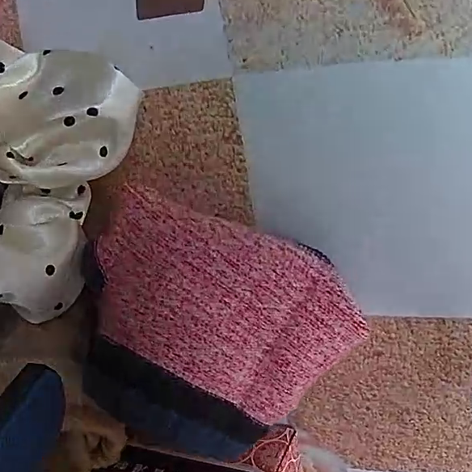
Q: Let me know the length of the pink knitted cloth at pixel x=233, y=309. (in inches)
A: Approx. 2.5 inches
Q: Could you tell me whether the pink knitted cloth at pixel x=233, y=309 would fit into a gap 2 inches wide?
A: Yep
